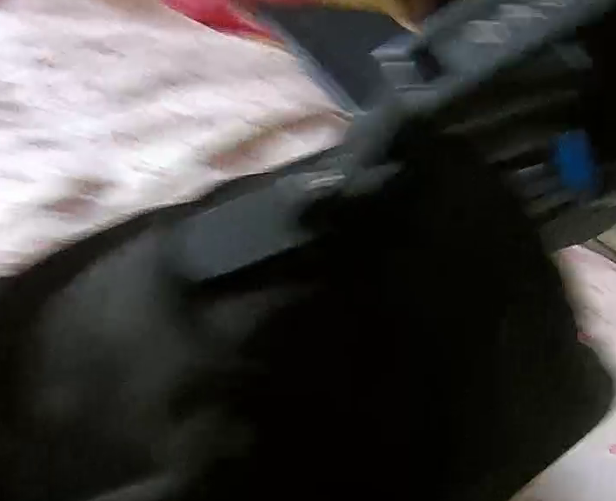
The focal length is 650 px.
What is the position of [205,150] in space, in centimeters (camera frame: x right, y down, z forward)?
(-5.9, -6.0, 37.9)

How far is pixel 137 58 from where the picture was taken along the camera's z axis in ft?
1.632

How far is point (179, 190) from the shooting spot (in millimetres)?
341

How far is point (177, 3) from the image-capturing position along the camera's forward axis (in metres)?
0.620

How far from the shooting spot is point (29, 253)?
0.259 meters

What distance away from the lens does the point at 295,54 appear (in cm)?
56.6

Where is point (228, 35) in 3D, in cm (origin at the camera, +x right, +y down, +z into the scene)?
(-6.8, -20.5, 58.9)

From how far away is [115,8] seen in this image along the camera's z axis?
594 mm

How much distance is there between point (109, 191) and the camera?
33.1 centimetres

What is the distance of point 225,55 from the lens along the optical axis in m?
0.530

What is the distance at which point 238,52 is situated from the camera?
1.765 ft
